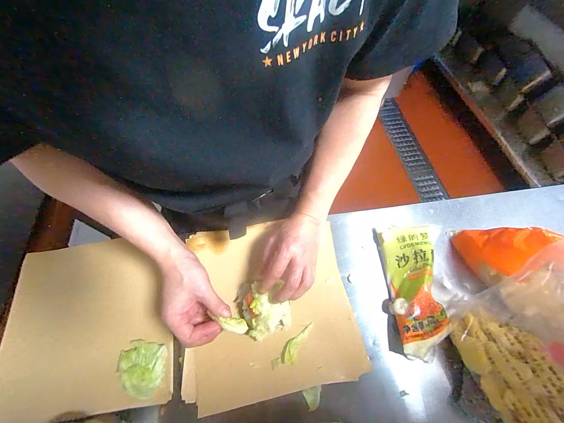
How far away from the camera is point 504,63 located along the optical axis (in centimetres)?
155.2

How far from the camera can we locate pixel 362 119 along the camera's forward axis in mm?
380

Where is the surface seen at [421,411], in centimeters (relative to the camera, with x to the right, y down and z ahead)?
(34.6, 49.5, 59.3)

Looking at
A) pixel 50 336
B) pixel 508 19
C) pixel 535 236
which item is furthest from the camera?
pixel 508 19

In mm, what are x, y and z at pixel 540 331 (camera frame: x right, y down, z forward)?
(445, 208, 414)

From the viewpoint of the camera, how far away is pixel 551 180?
1205 millimetres

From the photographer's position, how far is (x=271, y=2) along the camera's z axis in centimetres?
17.1

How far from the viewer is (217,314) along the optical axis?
365 millimetres

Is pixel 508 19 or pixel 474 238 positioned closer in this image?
pixel 474 238

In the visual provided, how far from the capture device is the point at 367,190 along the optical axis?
1.745 m

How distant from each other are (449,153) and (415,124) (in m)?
0.452

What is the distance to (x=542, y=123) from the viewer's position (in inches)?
52.23

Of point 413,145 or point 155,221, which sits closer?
point 155,221

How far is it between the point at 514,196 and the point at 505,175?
1.239 metres

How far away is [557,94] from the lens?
127.7 cm

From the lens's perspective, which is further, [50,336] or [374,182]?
[374,182]

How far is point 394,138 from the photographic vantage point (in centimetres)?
183.1

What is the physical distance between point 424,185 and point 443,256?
50.86 inches

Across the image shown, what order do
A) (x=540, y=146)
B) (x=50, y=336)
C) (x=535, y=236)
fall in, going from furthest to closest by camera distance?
(x=540, y=146), (x=50, y=336), (x=535, y=236)

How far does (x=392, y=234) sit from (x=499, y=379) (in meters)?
0.270

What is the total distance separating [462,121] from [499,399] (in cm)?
213.4

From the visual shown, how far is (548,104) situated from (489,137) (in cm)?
36.5

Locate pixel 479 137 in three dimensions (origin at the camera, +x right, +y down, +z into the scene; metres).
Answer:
(1.434, -0.537, 1.747)
